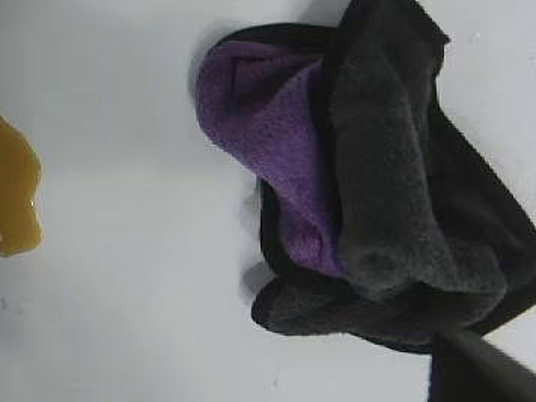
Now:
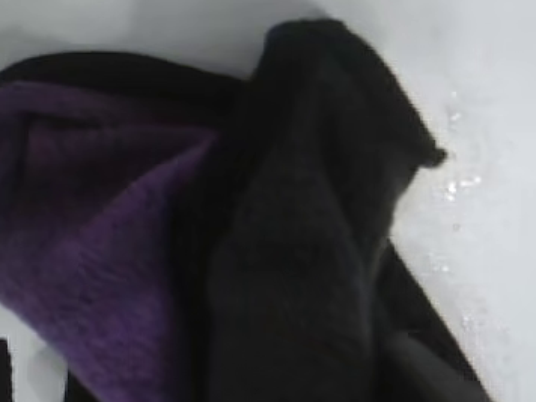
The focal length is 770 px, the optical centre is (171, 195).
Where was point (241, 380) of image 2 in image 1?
[349, 152]
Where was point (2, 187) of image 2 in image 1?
[223, 95]
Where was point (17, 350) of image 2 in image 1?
[233, 198]
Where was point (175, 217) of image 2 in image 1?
[312, 89]
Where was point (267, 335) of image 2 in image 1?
[360, 128]
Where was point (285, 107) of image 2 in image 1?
[362, 24]
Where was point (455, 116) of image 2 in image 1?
[471, 36]
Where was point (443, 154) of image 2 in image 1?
[465, 56]
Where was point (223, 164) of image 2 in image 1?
[334, 56]
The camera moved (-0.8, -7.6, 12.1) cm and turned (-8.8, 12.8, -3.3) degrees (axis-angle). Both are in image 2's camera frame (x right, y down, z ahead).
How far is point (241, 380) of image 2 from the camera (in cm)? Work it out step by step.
In image 1: (349, 152)
Lens distortion: small
Corrected for the turn = (349, 152) rotated by (8.8, -12.8, 3.3) degrees = (181, 39)
Parallax in y = 39 − 380 = -341 px
Pixels from centre = 39 − 195 = -156 px
Depth = (focal length × move down − pixels from centre × move ahead) ÷ parallax = (770 × (-7.6) − (-156) × 12.1) ÷ (-341) = (-5852 − (-1887.6)) ÷ (-341) = -3964.4 ÷ (-341) = 11.6 cm
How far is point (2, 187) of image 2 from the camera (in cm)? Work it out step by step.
In image 1: (223, 95)
Lens distortion: small
Corrected for the turn = (223, 95) rotated by (8.8, -12.8, 3.3) degrees = (58, -32)
Parallax in y = -32 − 187 = -219 px
Pixels from centre = -32 − 195 = -227 px
Depth = (focal length × move down − pixels from centre × move ahead) ÷ parallax = (770 × (-7.6) − (-227) × 12.1) ÷ (-219) = (-5852 − (-2746.7)) ÷ (-219) = -3105.3 ÷ (-219) = 14.2 cm
